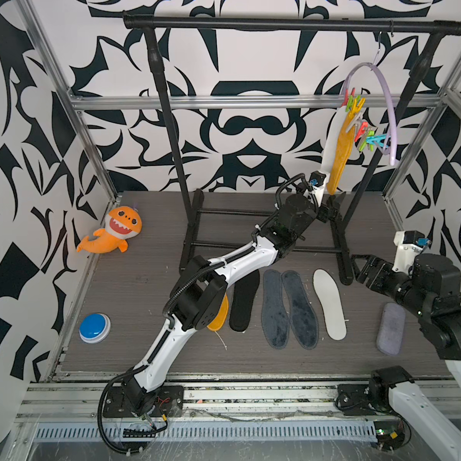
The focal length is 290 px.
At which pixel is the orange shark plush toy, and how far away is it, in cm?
(121, 223), 102.5 cm
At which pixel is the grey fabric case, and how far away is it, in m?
(391, 332), 0.837 m
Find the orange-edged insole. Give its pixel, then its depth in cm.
(326, 287), 96.0 cm
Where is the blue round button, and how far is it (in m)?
(96, 326), 0.863 m
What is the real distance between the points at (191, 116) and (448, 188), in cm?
87.6
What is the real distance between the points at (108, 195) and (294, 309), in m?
0.895
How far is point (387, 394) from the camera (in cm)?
64.8
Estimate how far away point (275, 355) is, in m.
0.835
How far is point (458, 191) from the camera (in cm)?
88.2
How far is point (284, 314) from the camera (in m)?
0.902
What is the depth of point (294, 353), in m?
0.837
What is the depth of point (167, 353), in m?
0.608
